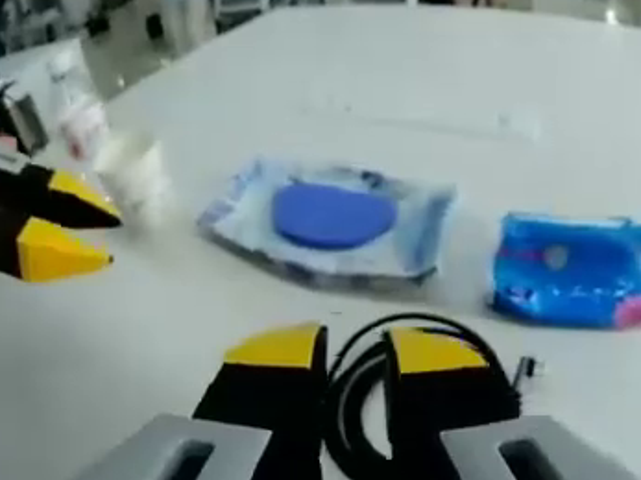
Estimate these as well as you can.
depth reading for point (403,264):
10.6 in.
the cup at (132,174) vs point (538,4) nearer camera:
The cup at (132,174).
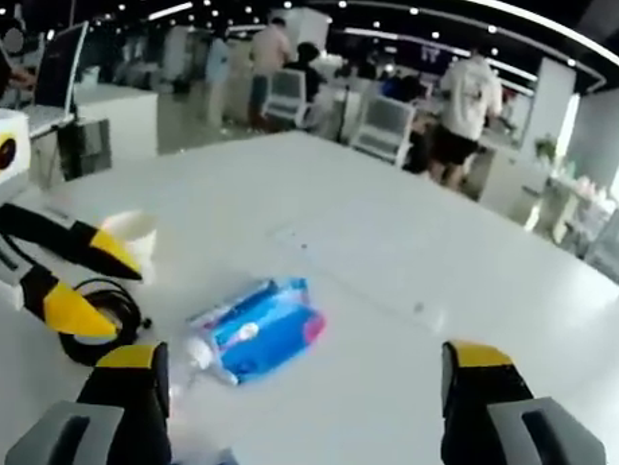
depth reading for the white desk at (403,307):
14.4 in.
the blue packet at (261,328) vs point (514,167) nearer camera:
The blue packet at (261,328).
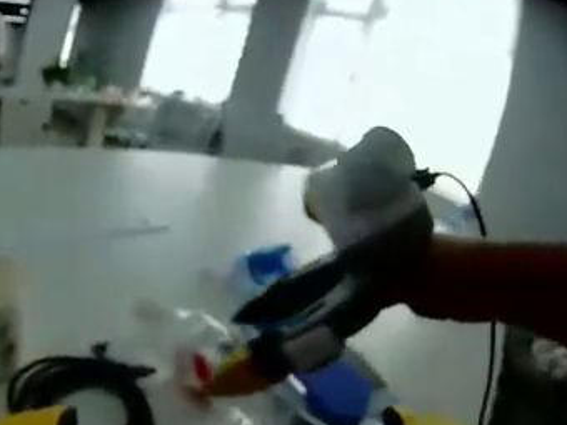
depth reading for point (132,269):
16.6 in.
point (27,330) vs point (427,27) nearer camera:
Point (27,330).
